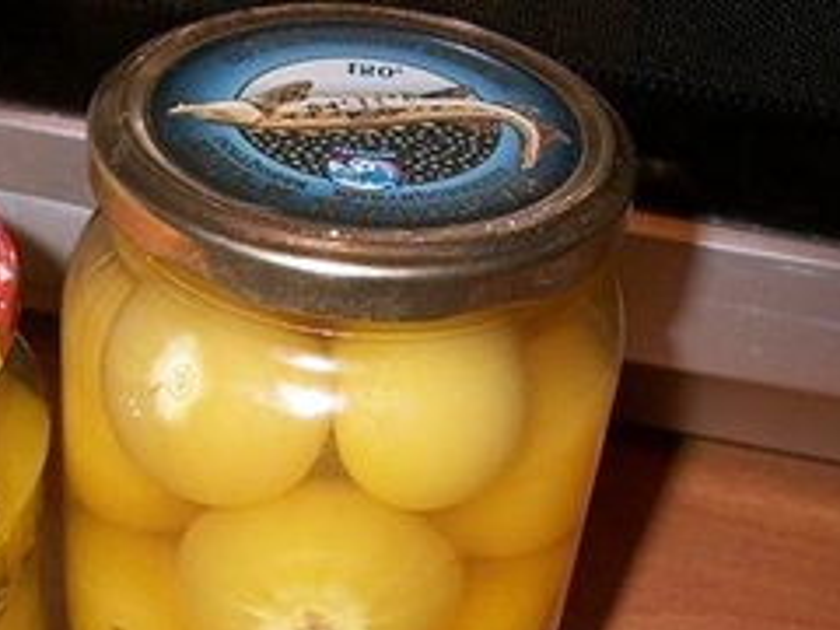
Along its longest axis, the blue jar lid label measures 7 cm.
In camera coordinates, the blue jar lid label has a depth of 43 cm.
